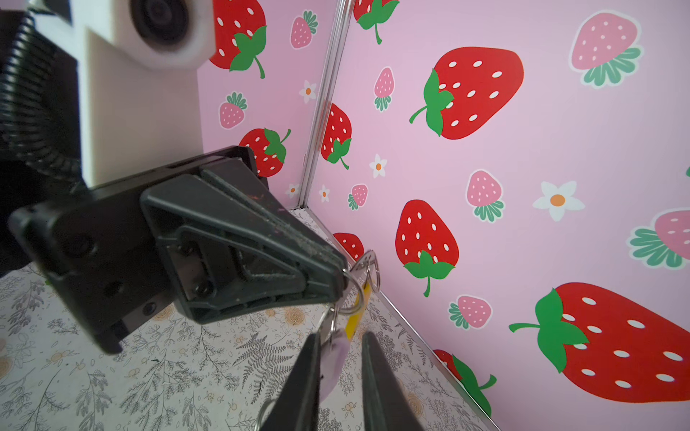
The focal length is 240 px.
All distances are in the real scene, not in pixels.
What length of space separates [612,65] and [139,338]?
2.820ft

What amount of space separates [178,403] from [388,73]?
2.518 ft

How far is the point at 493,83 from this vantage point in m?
0.455

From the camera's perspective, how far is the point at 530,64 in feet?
1.345

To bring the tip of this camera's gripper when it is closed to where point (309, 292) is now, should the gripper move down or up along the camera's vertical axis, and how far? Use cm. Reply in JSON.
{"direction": "up", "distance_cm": 2.0}

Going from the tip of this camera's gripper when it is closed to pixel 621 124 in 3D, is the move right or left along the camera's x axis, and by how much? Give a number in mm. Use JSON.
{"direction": "right", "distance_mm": 399}

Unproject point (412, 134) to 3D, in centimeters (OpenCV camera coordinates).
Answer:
(17.5, -17.6, 59.7)

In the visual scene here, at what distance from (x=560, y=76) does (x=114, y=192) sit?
558 mm

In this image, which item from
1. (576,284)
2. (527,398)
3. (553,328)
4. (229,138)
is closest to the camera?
(576,284)

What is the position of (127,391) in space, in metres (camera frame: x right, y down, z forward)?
(-0.333, 0.264, 0.376)

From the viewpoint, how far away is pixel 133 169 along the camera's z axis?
0.106 m

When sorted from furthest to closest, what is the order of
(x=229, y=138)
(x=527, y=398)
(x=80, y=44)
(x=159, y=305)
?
(x=229, y=138)
(x=527, y=398)
(x=159, y=305)
(x=80, y=44)

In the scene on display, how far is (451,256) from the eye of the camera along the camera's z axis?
1.811 feet

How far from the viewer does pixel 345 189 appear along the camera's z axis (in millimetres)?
804

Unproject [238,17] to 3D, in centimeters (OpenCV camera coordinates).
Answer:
(-24.3, -42.8, 57.0)

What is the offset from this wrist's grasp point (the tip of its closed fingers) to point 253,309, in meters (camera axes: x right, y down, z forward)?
(-0.038, -0.009, 0.014)

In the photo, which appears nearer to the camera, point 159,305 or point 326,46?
point 159,305

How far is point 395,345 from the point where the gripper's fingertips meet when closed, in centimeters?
55.2

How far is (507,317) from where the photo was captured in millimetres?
477

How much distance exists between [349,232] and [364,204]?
0.118 metres

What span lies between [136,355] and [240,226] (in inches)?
19.95

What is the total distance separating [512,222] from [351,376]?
42.1 cm

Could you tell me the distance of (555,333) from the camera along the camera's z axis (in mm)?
421

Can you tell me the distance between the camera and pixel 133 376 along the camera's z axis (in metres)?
0.391

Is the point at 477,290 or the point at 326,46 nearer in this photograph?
the point at 477,290

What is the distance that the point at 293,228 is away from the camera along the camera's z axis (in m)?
0.097

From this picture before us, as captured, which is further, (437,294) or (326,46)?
(326,46)
